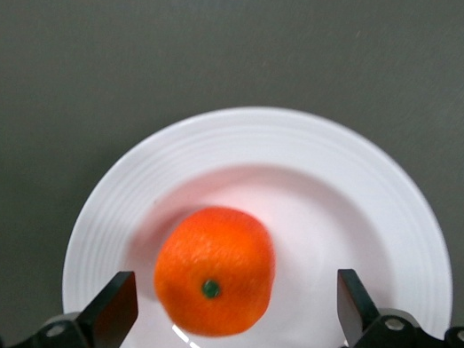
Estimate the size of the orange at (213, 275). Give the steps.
True size: about 6.7 cm
Edges: (203, 335), (226, 207)
Apparent size = sqrt((226 - 203)^2 + (335 - 207)^2) = 130 px
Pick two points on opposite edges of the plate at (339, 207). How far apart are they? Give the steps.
True size: about 21.0 cm
Edges: (70, 239), (443, 239)
Apparent size = 443 - 70 = 373 px
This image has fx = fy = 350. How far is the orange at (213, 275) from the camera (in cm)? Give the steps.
Depth = focal length * true size / apparent size = 350 * 6.7 / 130 = 18.0 cm
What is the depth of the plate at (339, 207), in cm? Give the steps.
Depth = focal length * true size / apparent size = 350 * 21.0 / 373 = 19.7 cm
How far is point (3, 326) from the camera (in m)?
0.23
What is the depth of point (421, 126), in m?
0.22
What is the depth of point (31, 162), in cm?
22.3
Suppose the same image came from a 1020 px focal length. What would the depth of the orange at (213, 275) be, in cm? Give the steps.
Depth = focal length * true size / apparent size = 1020 * 6.7 / 130 = 52.6 cm
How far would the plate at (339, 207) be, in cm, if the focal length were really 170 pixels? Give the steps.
Depth = focal length * true size / apparent size = 170 * 21.0 / 373 = 9.6 cm
